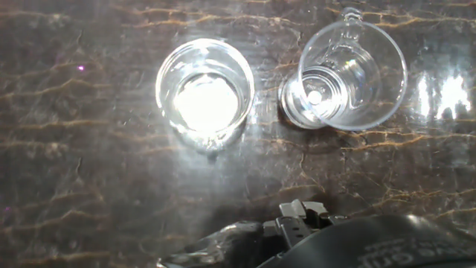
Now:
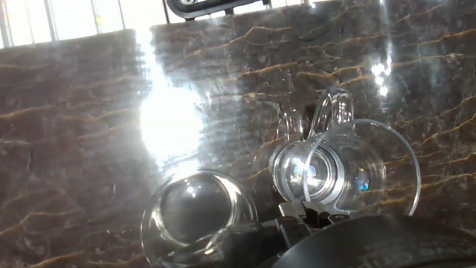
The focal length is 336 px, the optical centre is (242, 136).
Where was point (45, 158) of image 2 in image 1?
[91, 37]
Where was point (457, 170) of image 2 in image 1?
[461, 129]
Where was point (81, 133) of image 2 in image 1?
[124, 23]
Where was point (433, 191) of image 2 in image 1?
[432, 143]
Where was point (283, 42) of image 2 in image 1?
out of view
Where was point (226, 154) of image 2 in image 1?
hidden
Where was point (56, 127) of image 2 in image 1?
[105, 13]
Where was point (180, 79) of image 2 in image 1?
out of view
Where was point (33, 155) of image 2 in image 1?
[82, 33]
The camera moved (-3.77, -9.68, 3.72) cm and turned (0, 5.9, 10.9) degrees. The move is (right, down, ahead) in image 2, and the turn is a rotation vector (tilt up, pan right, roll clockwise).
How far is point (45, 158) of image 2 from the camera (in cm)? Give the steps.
Same point in image 1: (91, 37)
Lens distortion: small
With the camera's turn undone = (91, 37) rotated by (0, -5.9, -10.9) degrees = (30, 67)
Parallax in y = 67 - 158 = -91 px
Pixels from centre = 67 - 136 = -69 px
Depth = (focal length * move down - pixels from centre * move ahead) / parallax = (336 * (-9.68) - (-69) * 3.72) / (-91) = (-3252.48 - (-256.68)) / (-91) = -2995.8 / (-91) = 32.9 cm
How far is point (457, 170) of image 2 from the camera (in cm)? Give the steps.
Same point in image 1: (461, 129)
Lens distortion: small
With the camera's turn undone = (461, 129) rotated by (0, -5.9, -10.9) degrees = (410, 94)
Parallax in y = 94 - 170 = -76 px
Pixels from centre = 94 - 136 = -42 px
Depth = (focal length * move down - pixels from centre * move ahead) / parallax = (336 * (-9.68) - (-42) * 3.72) / (-76) = (-3252.48 - (-156.24)) / (-76) = -3096.24 / (-76) = 40.7 cm
